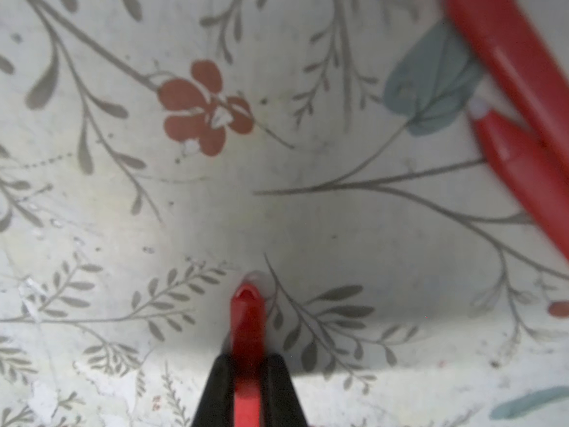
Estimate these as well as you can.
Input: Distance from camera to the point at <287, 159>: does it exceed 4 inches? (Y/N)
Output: N
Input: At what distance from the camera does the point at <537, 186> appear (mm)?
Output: 75 millimetres
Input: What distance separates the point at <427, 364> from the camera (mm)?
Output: 102 millimetres
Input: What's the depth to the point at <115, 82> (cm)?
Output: 6.2 centimetres
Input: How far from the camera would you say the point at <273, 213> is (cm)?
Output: 7.8 centimetres
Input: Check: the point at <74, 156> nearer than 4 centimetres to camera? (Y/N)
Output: N
